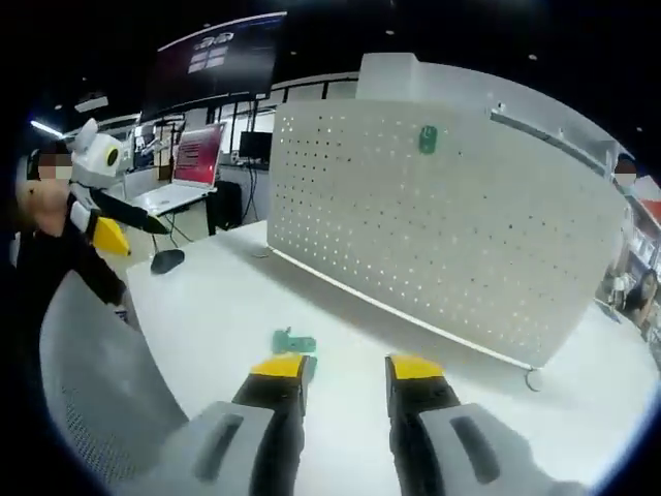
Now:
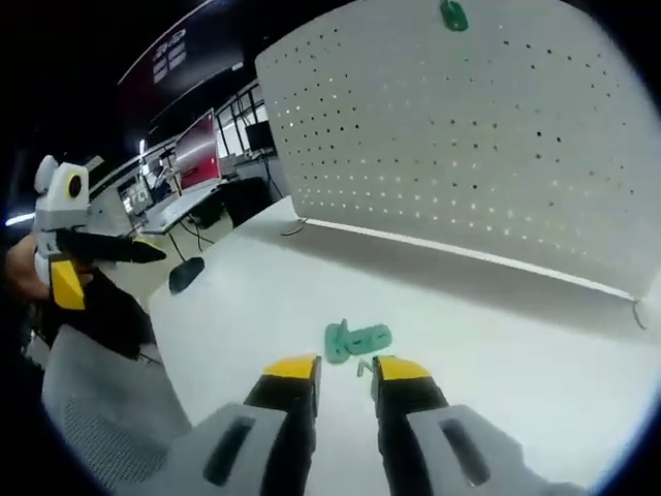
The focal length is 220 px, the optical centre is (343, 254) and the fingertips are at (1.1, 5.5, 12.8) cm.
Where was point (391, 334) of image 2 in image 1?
[316, 345]
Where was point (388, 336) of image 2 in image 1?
[314, 345]
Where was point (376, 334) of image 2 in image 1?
[307, 342]
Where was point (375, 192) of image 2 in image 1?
[330, 242]
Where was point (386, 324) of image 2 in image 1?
[314, 338]
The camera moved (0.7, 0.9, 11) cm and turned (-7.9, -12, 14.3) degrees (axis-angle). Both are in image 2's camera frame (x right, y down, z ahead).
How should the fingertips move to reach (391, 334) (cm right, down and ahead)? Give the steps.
Match in image 1: (316, 345)
Lens distortion: too large to triangulate
Depth by eye ~ 20.6 cm
Right of the camera ~ 4.9 cm
Down from the camera ~ 8.0 cm
From the fingertips = (right, down, depth) - fingertips = (4.9, 8.0, 20.6) - (1.1, 5.5, 12.8) = (3.8, 2.5, 7.8) cm
Between the fingers? no
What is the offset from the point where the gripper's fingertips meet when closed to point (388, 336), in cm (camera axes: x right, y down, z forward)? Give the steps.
Match in image 1: (314, 345)
Lens distortion: too large to triangulate
Depth by eye ~ 19.9 cm
Right of the camera ~ 4.4 cm
Down from the camera ~ 8.0 cm
From the fingertips = (right, down, depth) - fingertips = (4.4, 8.0, 19.9) - (1.1, 5.5, 12.8) = (3.3, 2.5, 7.1) cm
Between the fingers? no
